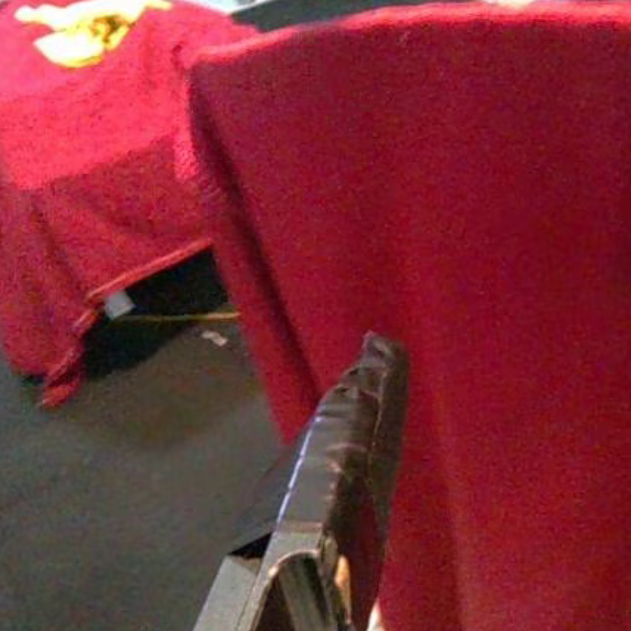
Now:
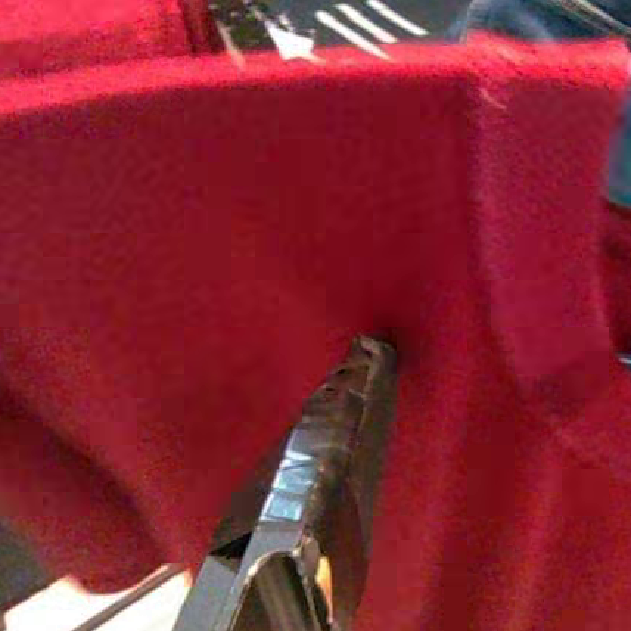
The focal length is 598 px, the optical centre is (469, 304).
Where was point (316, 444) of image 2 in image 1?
on the gripper
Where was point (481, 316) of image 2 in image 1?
moved
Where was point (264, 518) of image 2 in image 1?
on the gripper
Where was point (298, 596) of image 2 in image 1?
on the gripper
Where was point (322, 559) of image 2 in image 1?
on the gripper
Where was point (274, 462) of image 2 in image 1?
on the gripper
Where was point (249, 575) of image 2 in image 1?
on the gripper
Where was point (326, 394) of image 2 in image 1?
on the gripper
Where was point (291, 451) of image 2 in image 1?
on the gripper
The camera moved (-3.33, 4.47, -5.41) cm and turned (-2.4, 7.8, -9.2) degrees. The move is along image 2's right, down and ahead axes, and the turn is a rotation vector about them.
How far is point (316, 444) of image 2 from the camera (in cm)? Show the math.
Match in image 1: it moves with the camera, so can't triangulate
Estimated depth ≈ 7.3 cm
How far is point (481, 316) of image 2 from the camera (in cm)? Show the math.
Match in image 1: it moved, so can't triangulate
Estimated depth ≈ 9.8 cm
